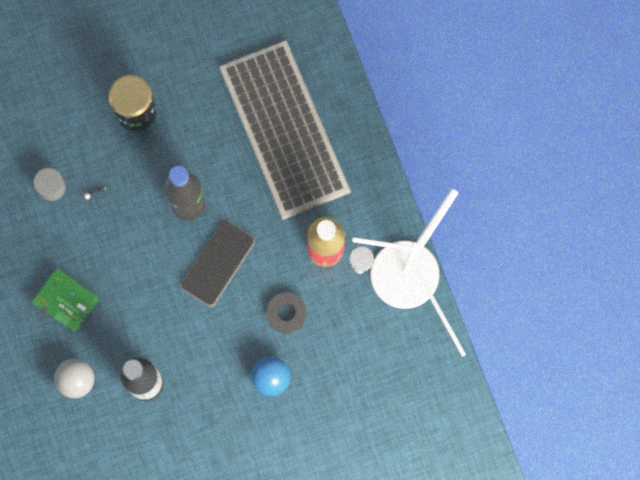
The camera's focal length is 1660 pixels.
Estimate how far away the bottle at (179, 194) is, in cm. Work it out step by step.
Physical size ≈ 5.5 cm
Opposite edges: (168, 198), (200, 187)
Apparent size = √((200 - 168)² + (198 - 187)²) = 34 px
Depth = focal length × physical size / apparent size = 1660 × 5.5 / 34 = 268.5 cm
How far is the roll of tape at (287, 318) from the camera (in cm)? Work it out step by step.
Physical size ≈ 7.0 cm
Opposite edges: (287, 293), (287, 333)
Apparent size = 333 - 293 = 40 px
Depth = focal length × physical size / apparent size = 1660 × 7.0 / 40 = 290.5 cm
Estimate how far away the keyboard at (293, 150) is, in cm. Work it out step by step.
Physical size ≈ 30.1 cm
Opposite edges: (253, 53), (316, 205)
Apparent size = √((316 - 253)² + (205 - 53)²) = 165 px
Depth = focal length × physical size / apparent size = 1660 × 30.1 / 165 = 302.8 cm
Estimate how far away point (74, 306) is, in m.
2.872
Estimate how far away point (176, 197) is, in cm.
277.7
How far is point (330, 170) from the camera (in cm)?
293.2
